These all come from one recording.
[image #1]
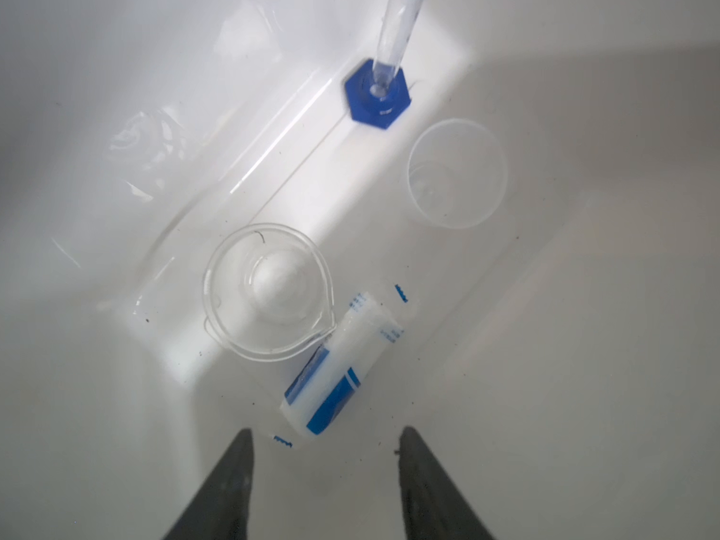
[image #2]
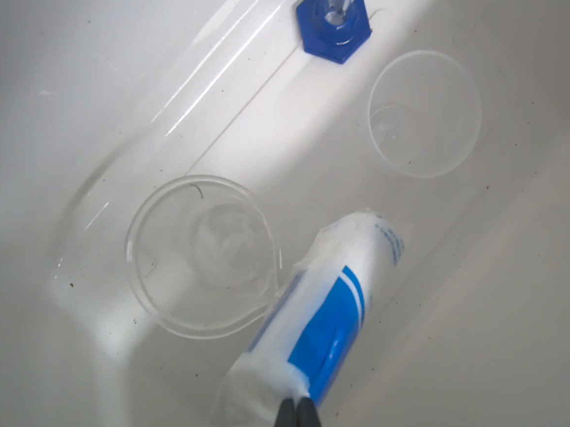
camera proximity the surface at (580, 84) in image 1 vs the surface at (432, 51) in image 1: the surface at (580, 84) in image 1
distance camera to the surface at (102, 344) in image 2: 7.5 inches
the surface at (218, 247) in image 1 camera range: 7.9 inches
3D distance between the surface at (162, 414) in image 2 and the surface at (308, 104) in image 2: 7.6 inches
